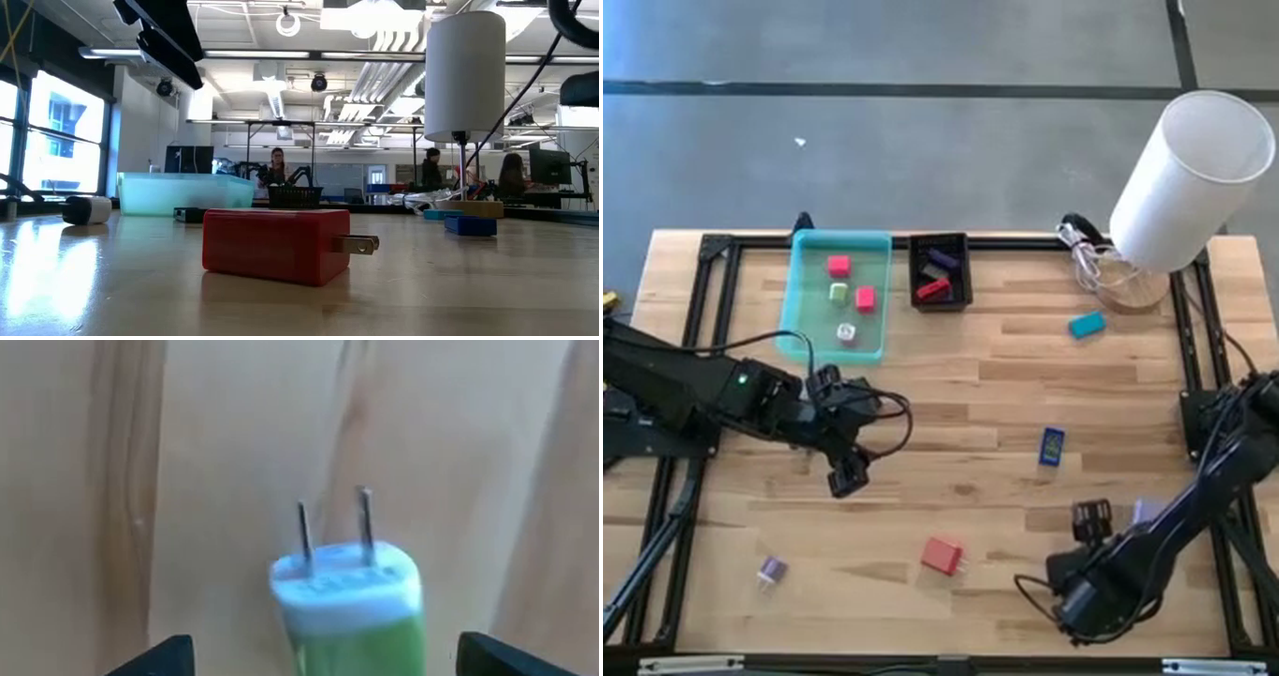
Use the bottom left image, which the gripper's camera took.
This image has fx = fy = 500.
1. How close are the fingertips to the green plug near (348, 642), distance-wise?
About 14 mm
